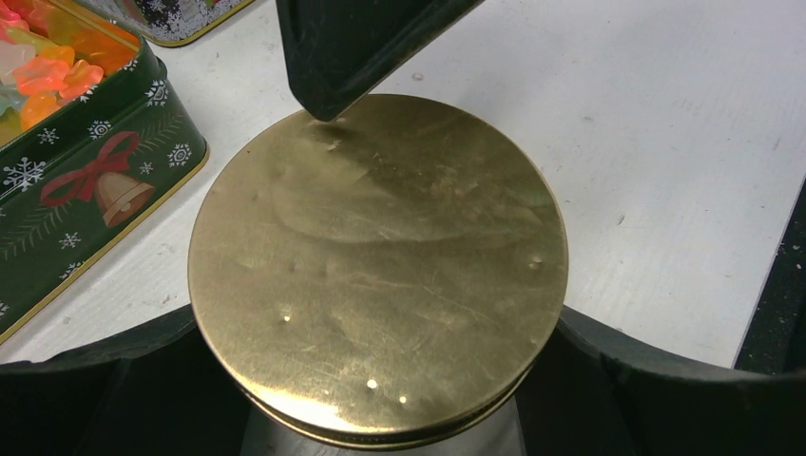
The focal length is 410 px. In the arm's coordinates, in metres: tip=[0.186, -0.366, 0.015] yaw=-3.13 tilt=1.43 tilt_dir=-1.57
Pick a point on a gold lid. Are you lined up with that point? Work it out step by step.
Gold lid: at (380, 265)
Spot straight below the gripper: (386, 279)
Gap right in the picture ≈ -0.001 m
Gap up in the picture ≈ -0.024 m (as if seen from straight overhead; perspective puts the point's pixel above the landing spot)
Picture right, in the arm's axes = (cos(yaw), sin(yaw)) = (cos(-3.13), sin(-3.13)) = (-1.000, -0.012)
Picture up, in the arm's axes = (-sin(yaw), cos(yaw)) = (0.012, -1.000)
Move = gap right × picture right + gap up × picture up = -0.001 × (-1.000, -0.012) + (-0.024) × (0.012, -1.000) = (0.001, 0.024) m
Target = tip + move = (0.186, -0.366) + (0.001, 0.024) = (0.187, -0.342) m
Length of the move = √(0.001² + 0.024²) = 0.024 m
Lined up (within 0.02 m)? 0.024 ≥ 0.02, so no
